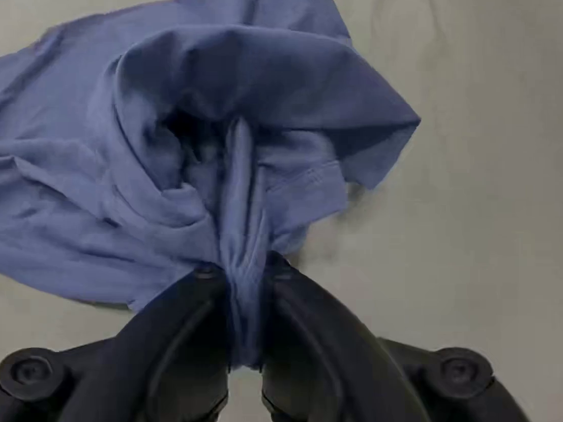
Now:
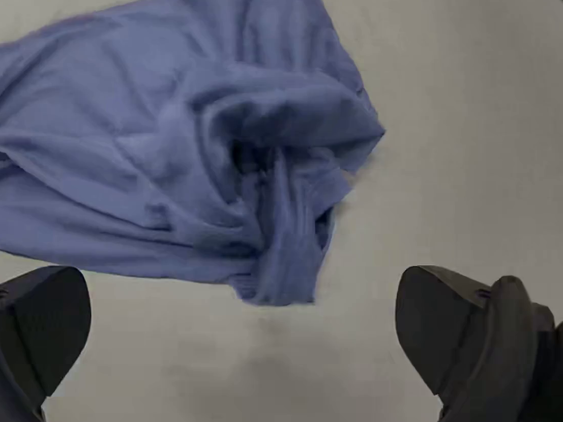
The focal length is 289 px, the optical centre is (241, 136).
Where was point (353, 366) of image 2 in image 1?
out of view
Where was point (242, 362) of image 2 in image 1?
out of view
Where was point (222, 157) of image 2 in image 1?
moved
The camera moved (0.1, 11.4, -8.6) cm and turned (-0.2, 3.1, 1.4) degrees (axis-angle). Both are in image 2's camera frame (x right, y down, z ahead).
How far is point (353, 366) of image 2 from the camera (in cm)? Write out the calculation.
In image 1: out of view, so can't triangulate
Depth by eye ~ 13.1 cm
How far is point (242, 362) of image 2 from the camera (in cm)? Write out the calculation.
In image 1: out of view, so can't triangulate
Depth by eye ~ 14.4 cm
